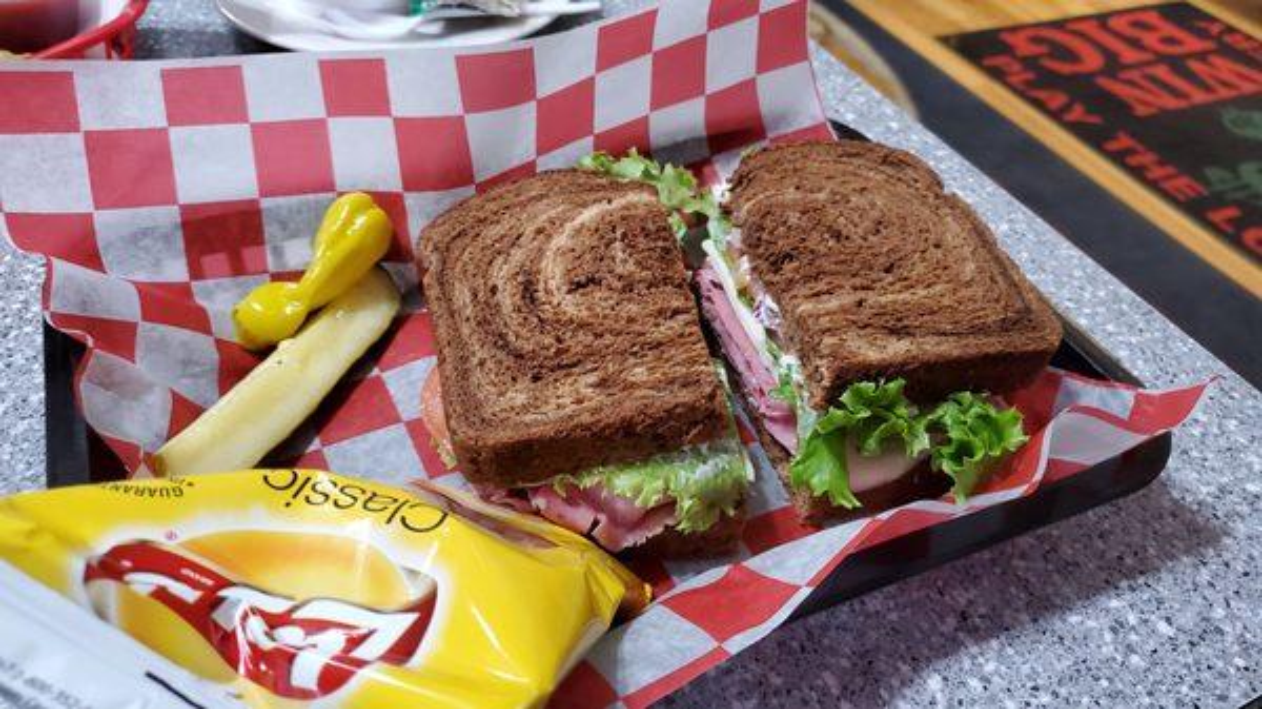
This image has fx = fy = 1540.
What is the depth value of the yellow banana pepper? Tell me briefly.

The camera is 46.6 cm from the yellow banana pepper.

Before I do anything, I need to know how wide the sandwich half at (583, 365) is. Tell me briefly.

About 8.1 cm, judging by the image.

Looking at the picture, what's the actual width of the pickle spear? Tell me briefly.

I'd say 2.0 cm.

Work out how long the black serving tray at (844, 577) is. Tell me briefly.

Estimated 29.1 cm.

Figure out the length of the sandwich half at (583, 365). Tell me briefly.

Looks like 11.6 cm.

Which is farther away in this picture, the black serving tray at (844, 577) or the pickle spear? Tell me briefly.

Farther: the pickle spear

